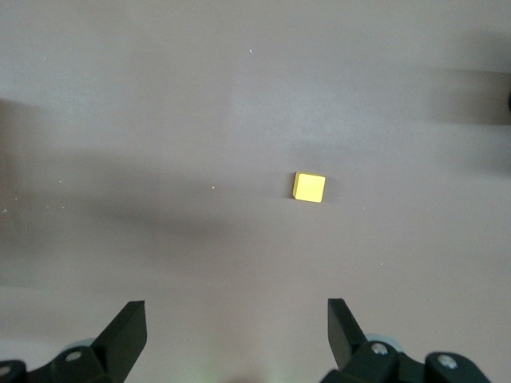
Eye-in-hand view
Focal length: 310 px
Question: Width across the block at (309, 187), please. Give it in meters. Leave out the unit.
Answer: 0.056

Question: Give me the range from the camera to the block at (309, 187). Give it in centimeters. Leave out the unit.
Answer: 58.3

